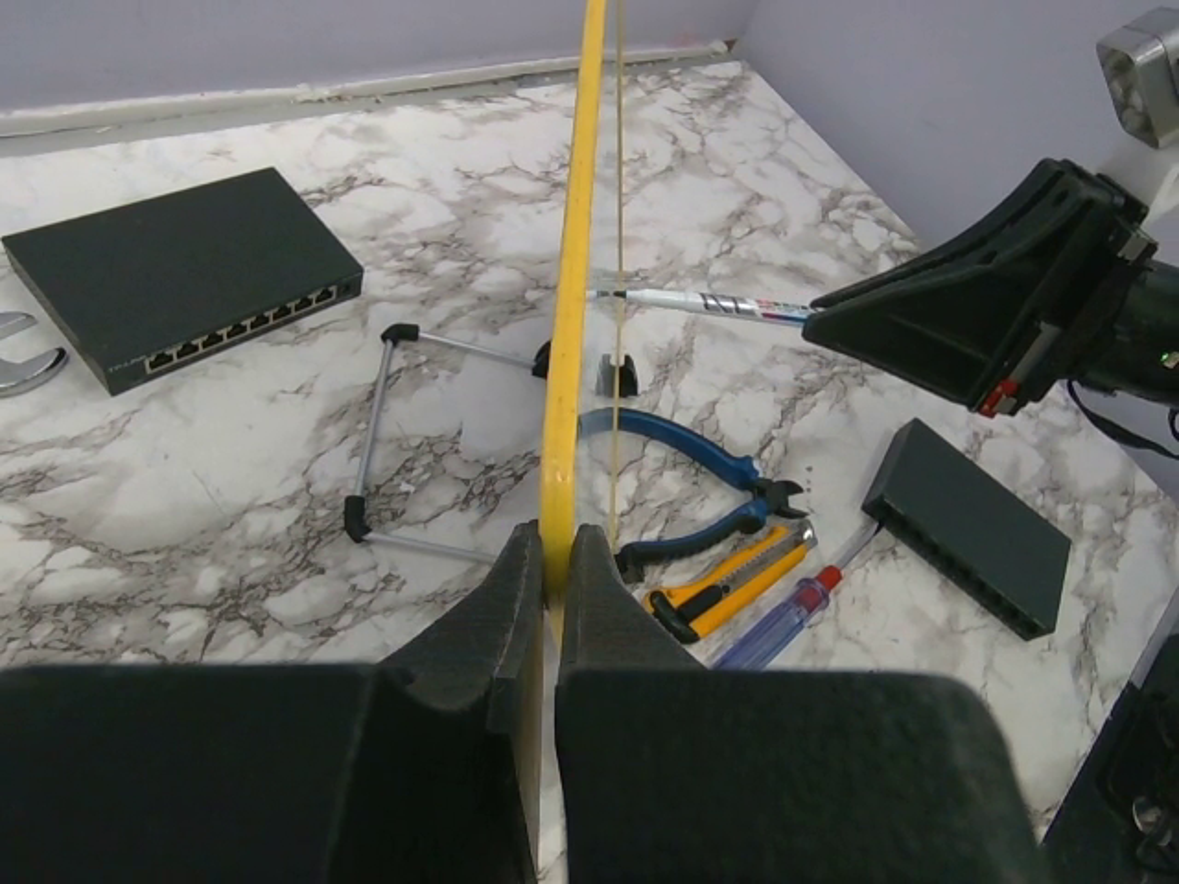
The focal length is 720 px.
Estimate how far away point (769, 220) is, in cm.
69.1
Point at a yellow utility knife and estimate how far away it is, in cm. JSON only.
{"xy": [689, 608], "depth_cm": 42.0}
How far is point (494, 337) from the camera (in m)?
0.494
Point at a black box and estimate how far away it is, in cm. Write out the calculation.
Position in the image: (153, 284)
Edges: (54, 318), (313, 212)
Span in the image = √((313 - 54)² + (318 - 212)²) = 280 px
True span ≈ 15.9 cm
Distance = focal length · true span / span in the image = 720 · 15.9 / 280 = 40.9 cm
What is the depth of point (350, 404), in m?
0.429
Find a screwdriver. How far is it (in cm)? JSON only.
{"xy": [776, 630], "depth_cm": 44.3}
